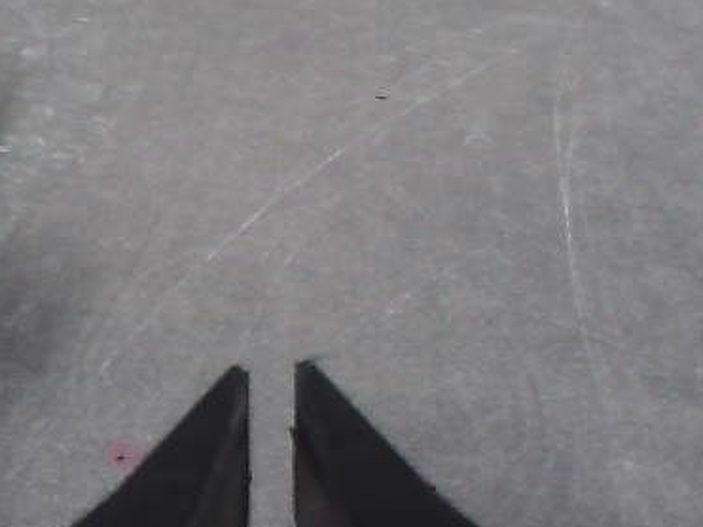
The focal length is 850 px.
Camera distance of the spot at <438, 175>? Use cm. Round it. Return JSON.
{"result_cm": 40}

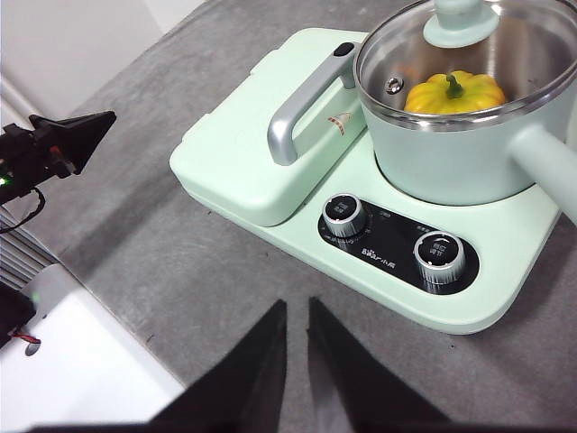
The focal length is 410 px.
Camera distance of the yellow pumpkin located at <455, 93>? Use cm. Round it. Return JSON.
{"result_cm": 32}

